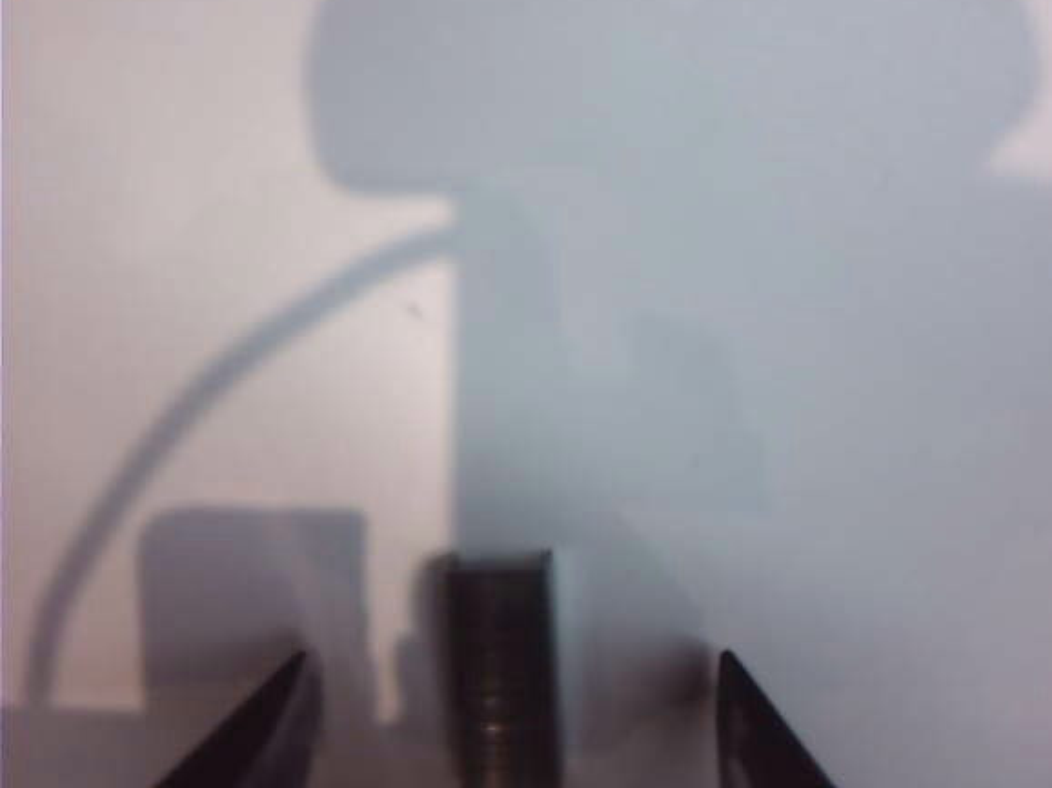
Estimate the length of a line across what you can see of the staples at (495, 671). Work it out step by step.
Real span: about 1.4 cm
Edge pixels: (443, 674), (556, 668)
Apparent span = sqrt((556 - 443)^2 + (674 - 668)^2) = 113 px
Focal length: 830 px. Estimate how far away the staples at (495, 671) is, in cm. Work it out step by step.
Distance = focal length * real span / apparent span = 830 * 1.4 / 113 = 10.3 cm
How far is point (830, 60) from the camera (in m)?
0.09
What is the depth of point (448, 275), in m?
0.10
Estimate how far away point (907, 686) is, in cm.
10.3
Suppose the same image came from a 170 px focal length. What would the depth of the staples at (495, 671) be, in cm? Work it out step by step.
Distance = focal length * real span / apparent span = 170 * 1.4 / 113 = 2.1 cm
